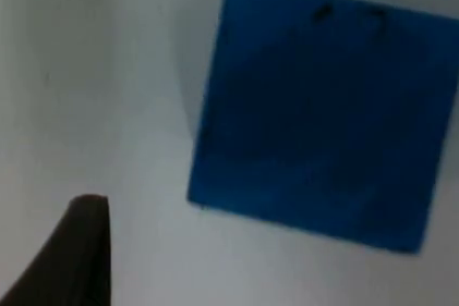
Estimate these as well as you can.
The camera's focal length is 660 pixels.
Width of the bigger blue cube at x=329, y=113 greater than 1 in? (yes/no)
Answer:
yes
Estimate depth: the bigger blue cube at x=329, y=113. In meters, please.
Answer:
0.129 m
